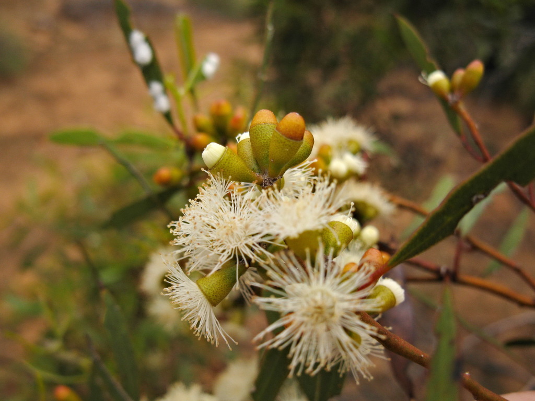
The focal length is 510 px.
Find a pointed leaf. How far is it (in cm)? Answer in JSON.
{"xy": [138, 209], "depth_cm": 15.0}
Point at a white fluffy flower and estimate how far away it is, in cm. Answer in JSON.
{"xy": [320, 315], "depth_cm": 8.2}
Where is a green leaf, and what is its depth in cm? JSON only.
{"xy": [425, 63], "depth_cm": 13.6}
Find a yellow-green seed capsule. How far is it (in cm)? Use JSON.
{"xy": [262, 136], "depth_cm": 8.9}
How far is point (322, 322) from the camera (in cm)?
8.2
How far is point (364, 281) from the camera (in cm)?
8.4
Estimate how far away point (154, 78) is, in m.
0.144
